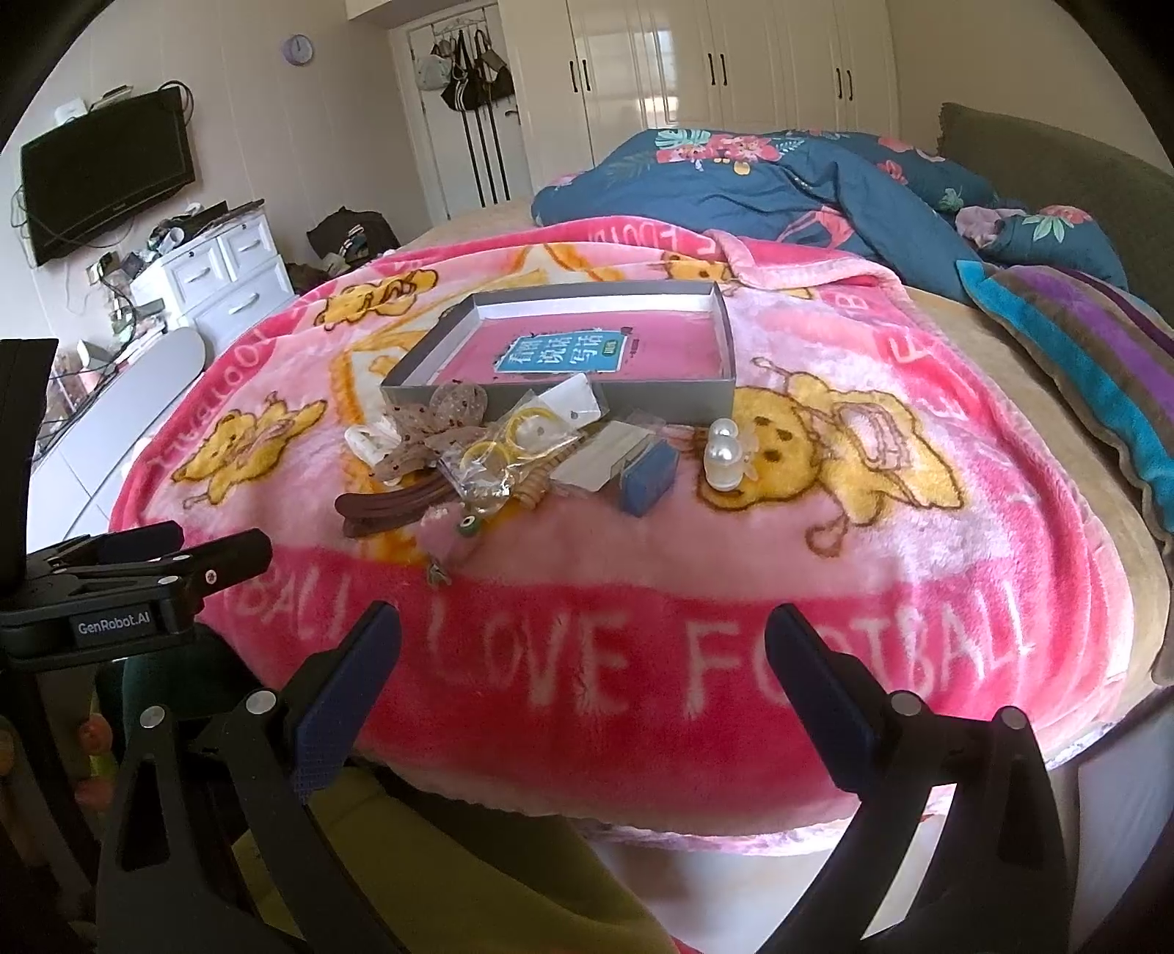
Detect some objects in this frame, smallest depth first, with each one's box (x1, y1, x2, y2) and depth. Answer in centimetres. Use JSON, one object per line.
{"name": "blue box", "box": [619, 440, 679, 517], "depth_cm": 26.3}
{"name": "clear plastic bag", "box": [440, 393, 580, 517], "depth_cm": 28.5}
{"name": "white card", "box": [538, 374, 603, 429], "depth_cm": 31.0}
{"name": "gray box", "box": [382, 280, 735, 426], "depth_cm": 32.1}
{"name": "blue floral quilt", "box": [532, 129, 999, 302], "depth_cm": 48.1}

